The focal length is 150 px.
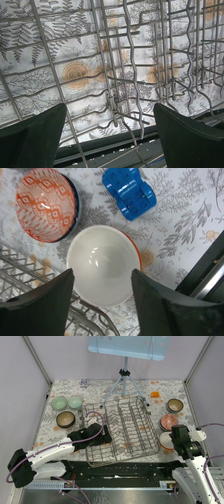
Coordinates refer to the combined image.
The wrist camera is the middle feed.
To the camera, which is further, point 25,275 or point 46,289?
point 25,275

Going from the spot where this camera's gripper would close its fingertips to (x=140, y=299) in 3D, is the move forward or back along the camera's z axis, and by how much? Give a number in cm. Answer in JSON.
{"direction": "back", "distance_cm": 3.2}

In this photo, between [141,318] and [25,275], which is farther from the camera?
[25,275]

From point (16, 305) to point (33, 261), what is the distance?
320mm

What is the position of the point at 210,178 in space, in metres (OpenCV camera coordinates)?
(0.146, -0.109, 0.232)

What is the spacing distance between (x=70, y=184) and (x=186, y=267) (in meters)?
0.226

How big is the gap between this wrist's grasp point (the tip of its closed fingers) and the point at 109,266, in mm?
123

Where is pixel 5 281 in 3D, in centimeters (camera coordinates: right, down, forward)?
(-27.3, 7.5, 36.9)

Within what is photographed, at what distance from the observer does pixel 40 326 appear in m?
0.071

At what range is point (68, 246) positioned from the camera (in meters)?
0.313

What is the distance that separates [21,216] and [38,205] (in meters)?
0.040

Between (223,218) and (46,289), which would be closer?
(46,289)

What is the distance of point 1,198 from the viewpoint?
358 millimetres

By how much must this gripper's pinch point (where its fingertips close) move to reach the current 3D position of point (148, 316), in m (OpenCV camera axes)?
(0.033, 0.021, -0.052)

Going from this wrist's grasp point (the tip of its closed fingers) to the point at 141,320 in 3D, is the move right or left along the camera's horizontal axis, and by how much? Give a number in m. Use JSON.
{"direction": "right", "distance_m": 0.032}

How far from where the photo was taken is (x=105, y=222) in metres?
0.285

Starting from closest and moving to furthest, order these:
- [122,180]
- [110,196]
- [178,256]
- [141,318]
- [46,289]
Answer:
[46,289] → [141,318] → [122,180] → [178,256] → [110,196]

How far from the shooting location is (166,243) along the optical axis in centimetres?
25.8

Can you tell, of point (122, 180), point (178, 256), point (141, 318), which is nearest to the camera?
point (141, 318)

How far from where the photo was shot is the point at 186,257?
251 millimetres

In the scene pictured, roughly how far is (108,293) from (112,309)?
0.082 meters

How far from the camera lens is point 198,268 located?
0.823 ft

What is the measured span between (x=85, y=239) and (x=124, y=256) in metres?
0.072

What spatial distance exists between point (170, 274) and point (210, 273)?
6.1 cm

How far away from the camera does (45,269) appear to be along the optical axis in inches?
13.20

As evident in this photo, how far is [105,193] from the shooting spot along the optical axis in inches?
11.03

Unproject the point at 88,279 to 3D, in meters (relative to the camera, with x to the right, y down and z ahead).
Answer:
(-0.040, 0.046, 0.249)
